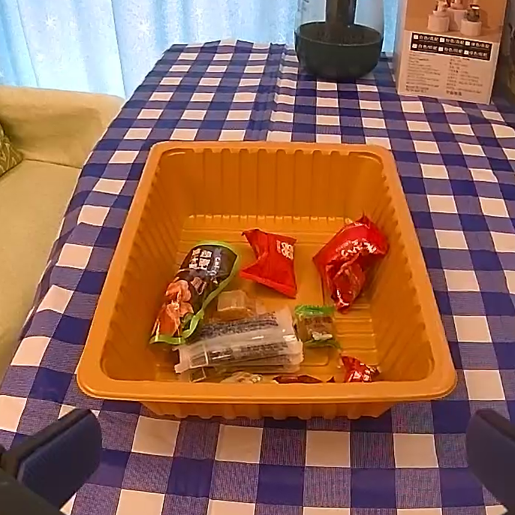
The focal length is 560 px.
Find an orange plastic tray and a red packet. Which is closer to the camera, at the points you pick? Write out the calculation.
Orange plastic tray: at (270, 164), depth: about 50.1 cm
Red packet: at (270, 261), depth: about 44.5 cm
Depths: 44.5 < 50.1
Closer to the camera: red packet
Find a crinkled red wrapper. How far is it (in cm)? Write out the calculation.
Pixel: (351, 261)
Opposite edges: (323, 289), (381, 231)
Size in pixels = sqrt((381 - 323)^2 + (289 - 231)^2) = 82 px
Real size: about 6.5 cm
Depth = focal length * real size / size in pixels = 560 * 6.5 / 82 = 44.4 cm
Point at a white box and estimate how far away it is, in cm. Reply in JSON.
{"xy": [449, 28], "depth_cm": 67.5}
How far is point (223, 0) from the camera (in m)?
1.057
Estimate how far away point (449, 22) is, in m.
0.668
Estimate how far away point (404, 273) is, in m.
0.388
